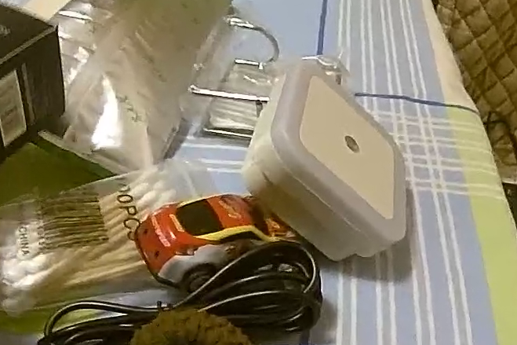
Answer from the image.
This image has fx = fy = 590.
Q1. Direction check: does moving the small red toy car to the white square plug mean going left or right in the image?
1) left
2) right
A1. 2

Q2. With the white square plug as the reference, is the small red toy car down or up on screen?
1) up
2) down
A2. 2

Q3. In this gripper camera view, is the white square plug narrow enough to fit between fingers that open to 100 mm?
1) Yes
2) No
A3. 1

